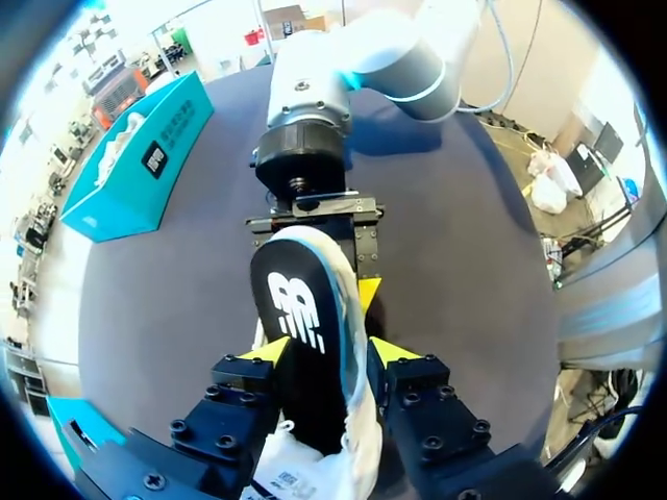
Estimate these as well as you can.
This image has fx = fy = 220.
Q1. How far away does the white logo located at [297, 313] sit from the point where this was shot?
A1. 12.7 cm

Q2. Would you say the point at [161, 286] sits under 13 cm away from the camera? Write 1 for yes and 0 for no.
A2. 0

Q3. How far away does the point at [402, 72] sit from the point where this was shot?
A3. 16.6 cm

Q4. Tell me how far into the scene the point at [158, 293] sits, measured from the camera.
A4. 25.1 cm

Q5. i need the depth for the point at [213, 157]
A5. 34.2 cm

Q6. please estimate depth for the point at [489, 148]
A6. 31.4 cm

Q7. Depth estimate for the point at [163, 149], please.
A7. 27.8 cm

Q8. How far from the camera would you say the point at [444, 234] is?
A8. 25.5 cm

